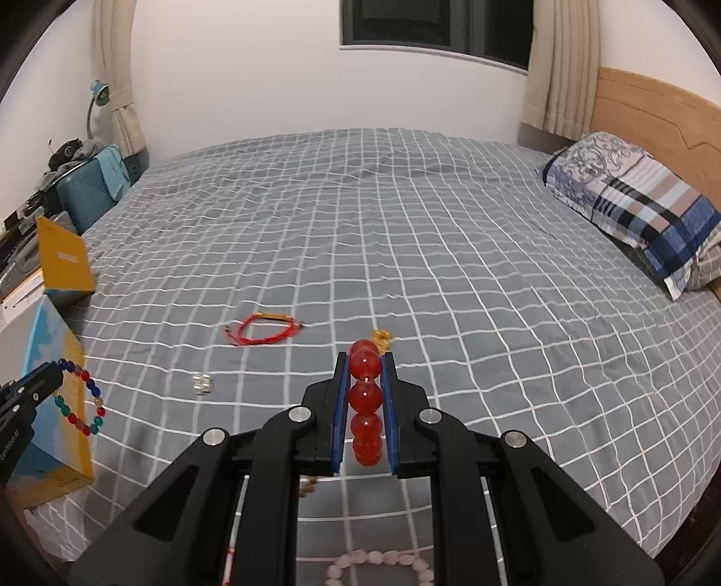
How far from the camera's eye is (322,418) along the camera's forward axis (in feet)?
0.25

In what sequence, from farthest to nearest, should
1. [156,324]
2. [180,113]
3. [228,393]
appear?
[180,113]
[156,324]
[228,393]

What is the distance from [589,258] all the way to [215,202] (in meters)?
0.94

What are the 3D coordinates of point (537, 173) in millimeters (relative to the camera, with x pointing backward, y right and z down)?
(-797, 609, -432)

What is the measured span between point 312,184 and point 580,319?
0.70 metres

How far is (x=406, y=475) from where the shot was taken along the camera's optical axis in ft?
0.20

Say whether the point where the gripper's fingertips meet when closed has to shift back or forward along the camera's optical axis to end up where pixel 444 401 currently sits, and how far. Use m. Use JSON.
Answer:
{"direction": "forward", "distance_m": 0.124}

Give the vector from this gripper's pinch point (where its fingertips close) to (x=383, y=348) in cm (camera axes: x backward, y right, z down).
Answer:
(-16.8, 1.5, 2.3)

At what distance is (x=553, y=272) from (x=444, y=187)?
0.41 m

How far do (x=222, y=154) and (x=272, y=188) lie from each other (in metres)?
0.43

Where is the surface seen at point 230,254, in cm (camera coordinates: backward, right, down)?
(-45.8, -25.0, -7.2)

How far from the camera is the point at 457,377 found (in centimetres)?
27.2

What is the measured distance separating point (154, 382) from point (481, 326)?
40.5cm

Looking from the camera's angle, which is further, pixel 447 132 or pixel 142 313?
pixel 447 132

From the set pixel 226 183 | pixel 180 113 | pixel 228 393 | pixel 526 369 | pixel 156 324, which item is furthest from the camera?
pixel 180 113

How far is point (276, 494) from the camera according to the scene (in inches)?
1.73

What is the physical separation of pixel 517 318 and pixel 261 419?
324 millimetres

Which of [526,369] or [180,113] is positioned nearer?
[526,369]

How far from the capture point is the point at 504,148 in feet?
3.02

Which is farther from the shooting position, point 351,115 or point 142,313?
point 351,115

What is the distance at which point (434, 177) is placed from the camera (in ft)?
2.48

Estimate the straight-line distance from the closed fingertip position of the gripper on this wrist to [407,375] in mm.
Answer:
157

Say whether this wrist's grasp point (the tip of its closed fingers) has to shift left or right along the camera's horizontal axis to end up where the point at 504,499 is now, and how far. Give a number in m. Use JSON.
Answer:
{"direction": "right", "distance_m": 0.032}

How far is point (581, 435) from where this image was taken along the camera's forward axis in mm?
201

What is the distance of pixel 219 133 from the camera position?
3.010 feet

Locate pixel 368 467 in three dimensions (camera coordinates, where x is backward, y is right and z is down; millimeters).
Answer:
(-204, 0, 148)

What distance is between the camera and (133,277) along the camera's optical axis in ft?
1.32
